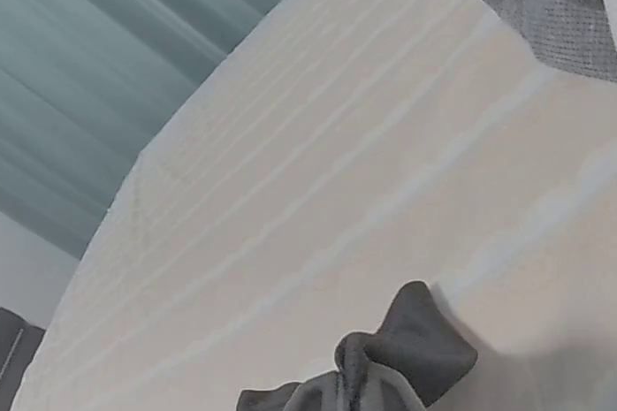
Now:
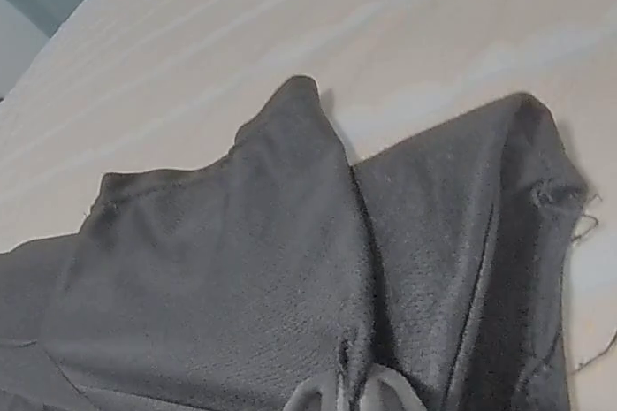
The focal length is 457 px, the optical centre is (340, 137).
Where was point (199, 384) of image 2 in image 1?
out of view
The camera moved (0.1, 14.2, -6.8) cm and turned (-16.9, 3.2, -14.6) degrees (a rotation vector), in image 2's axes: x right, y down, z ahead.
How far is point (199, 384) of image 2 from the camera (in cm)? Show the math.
Same point in image 1: out of view, so can't triangulate
Depth ≈ 12.4 cm
